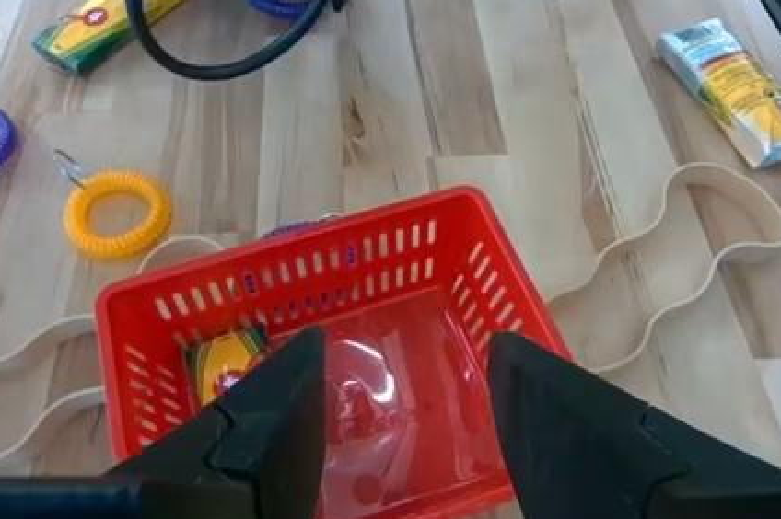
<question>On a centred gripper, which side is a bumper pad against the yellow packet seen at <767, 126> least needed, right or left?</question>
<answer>left</answer>
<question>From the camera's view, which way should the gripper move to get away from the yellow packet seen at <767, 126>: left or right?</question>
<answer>left</answer>
